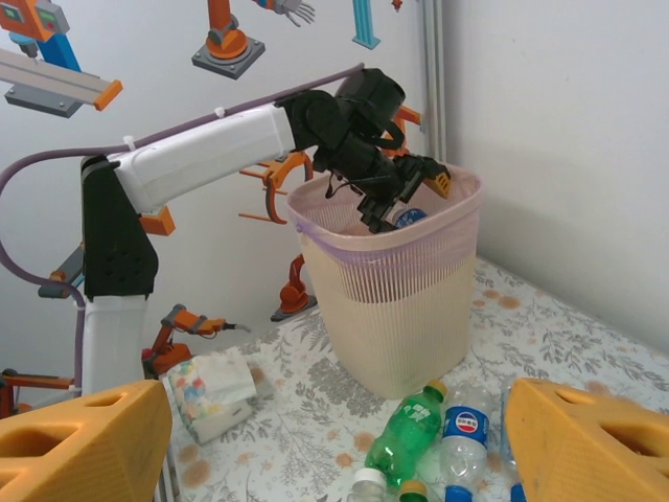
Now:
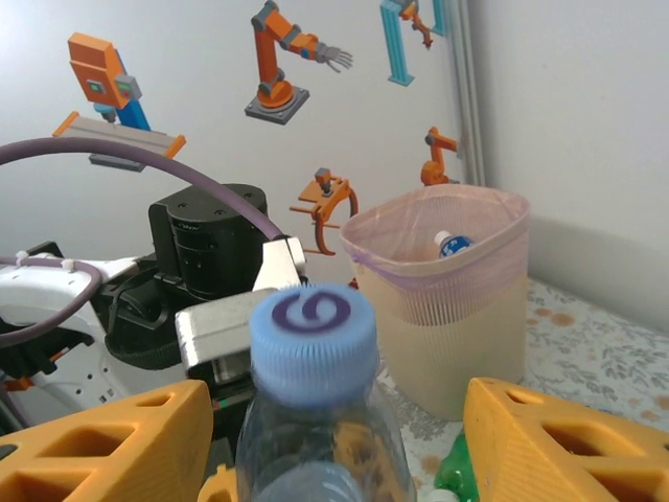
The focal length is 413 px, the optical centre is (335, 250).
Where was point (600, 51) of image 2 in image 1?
[569, 29]
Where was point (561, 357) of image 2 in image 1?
[503, 339]
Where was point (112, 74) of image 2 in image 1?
[32, 0]
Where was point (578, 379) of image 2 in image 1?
[517, 361]
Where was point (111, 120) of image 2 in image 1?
[32, 55]
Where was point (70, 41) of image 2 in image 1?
out of view
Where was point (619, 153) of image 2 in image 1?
[578, 137]
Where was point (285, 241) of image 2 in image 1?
moved
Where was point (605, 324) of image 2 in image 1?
[549, 309]
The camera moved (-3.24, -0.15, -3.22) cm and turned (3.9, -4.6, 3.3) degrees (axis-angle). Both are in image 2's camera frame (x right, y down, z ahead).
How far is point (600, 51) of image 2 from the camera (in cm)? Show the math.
Same point in image 1: (569, 29)
Lens distortion: small
Without the rotation = (569, 29) rotated by (-3.9, 4.6, -3.3) degrees = (593, 40)
Parallax in y = 40 - 51 = -11 px
Pixels from centre = 40 - 250 = -210 px
Depth = (focal length * move down - pixels from centre * move ahead) / parallax = (413 * (-0.15) - (-210) * (-3.22)) / (-11) = (-61.95 - 676.2) / (-11) = -738.15 / (-11) = 67.1 cm
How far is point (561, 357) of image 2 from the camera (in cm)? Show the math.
Same point in image 1: (503, 339)
Lens distortion: small
Without the rotation = (503, 339) rotated by (-3.9, 4.6, -3.3) degrees = (552, 361)
Parallax in x = 552 - 561 = -9 px, too small to triangulate
Estimated depth ≈ 70.2 cm
